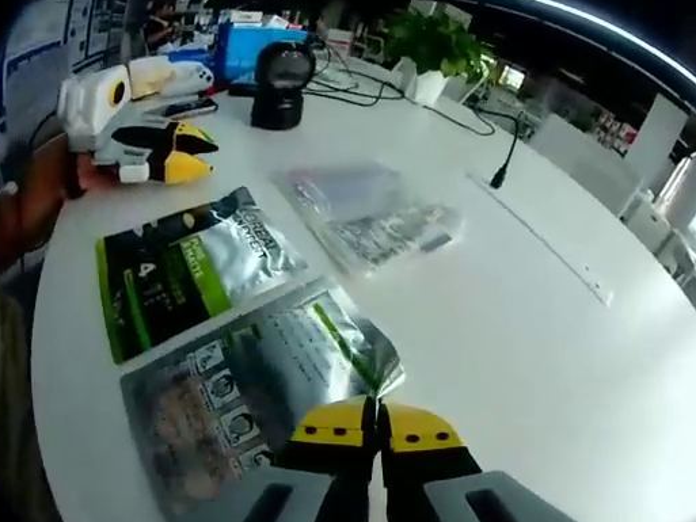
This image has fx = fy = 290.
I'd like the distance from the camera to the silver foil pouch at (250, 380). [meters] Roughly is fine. Roughly 0.15 m
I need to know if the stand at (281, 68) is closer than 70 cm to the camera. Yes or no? Yes
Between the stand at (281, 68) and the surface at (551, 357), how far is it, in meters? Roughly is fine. Roughly 0.47 m
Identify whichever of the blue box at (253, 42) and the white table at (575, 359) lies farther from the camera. The blue box
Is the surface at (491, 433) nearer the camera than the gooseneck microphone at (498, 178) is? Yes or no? Yes
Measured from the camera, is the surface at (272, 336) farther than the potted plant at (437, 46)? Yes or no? No
